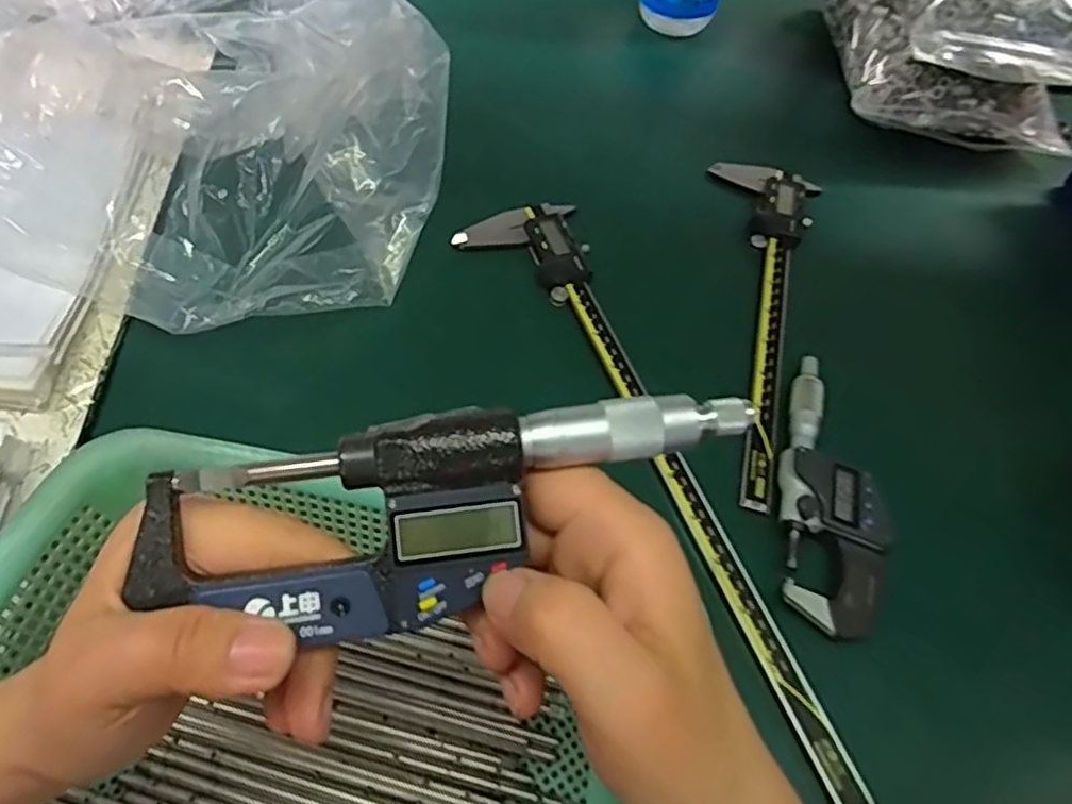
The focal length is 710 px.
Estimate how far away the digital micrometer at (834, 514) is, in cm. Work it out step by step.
Edges: (815, 357), (827, 635)
True span ≈ 15.3 cm
Span in the image = √((827 − 815)² + (635 − 357)²) = 278 px
Distance from the camera = focal length × true span / span in the image = 710 × 15.3 / 278 = 39.1 cm
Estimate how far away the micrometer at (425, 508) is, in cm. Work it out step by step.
Edges: (131, 552), (751, 417)
True span ≈ 17.6 cm
Span in the image = √((751 − 131)² + (552 − 417)²) = 635 px
Distance from the camera = focal length × true span / span in the image = 710 × 17.6 / 635 = 19.7 cm
